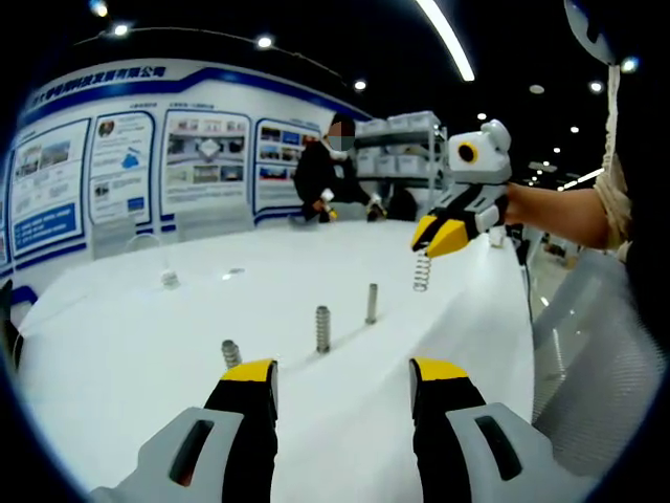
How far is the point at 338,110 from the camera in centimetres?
275.9

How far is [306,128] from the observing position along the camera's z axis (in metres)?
2.445

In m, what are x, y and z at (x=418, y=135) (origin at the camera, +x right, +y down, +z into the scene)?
(0.954, -1.454, 2.275)

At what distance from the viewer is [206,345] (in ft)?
0.749

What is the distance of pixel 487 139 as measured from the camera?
18.9cm

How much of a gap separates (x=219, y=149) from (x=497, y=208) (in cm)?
228.8

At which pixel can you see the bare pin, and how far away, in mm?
[372, 302], 299 mm

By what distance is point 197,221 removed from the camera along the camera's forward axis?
91.3 centimetres

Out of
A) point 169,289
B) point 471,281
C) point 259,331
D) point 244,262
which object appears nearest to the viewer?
point 259,331

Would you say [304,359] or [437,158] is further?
[437,158]

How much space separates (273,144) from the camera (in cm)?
218.6

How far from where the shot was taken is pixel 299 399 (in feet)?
0.560

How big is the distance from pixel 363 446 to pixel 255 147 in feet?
8.167

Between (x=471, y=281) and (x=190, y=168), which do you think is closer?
(x=471, y=281)

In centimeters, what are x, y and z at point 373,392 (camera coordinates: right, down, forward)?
(3.2, 12.9, 18.1)

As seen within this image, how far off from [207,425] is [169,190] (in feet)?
7.125

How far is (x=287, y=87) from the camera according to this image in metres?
2.077

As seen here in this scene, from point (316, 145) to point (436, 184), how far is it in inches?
64.50
